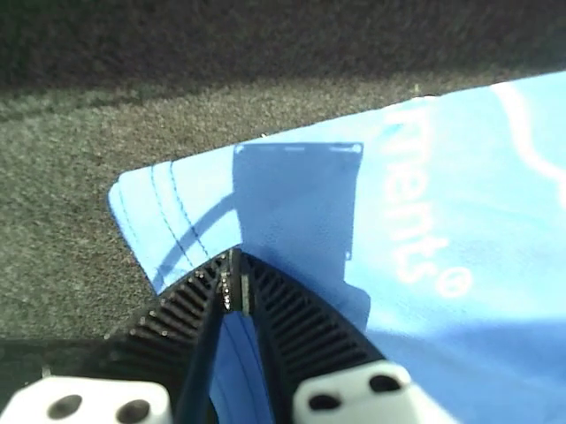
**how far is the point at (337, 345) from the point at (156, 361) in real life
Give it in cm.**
roughly 3.9 cm

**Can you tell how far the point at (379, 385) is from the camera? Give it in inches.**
roughly 3.1 in

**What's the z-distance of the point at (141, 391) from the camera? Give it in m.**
roughly 0.073 m

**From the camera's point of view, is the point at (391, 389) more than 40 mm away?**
yes

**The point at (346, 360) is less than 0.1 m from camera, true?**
yes

